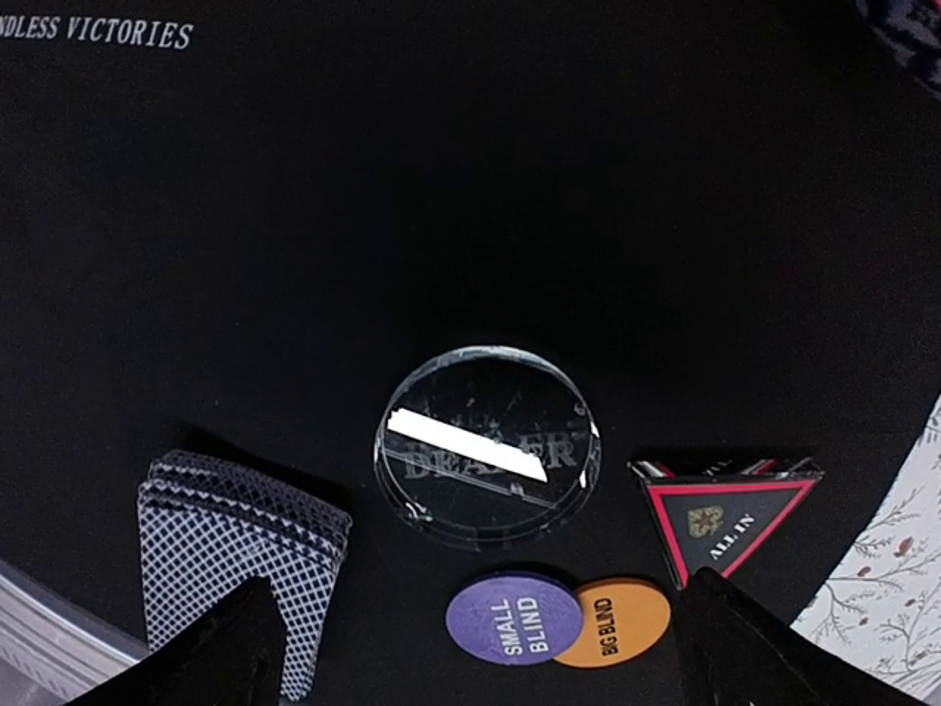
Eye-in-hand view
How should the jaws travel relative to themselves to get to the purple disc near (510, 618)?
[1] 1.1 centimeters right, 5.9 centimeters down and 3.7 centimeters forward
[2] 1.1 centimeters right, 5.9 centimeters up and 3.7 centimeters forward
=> 1
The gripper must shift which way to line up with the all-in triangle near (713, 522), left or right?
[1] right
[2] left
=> 1
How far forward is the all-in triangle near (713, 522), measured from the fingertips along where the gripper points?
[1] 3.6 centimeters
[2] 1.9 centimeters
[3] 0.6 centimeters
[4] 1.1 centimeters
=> 1
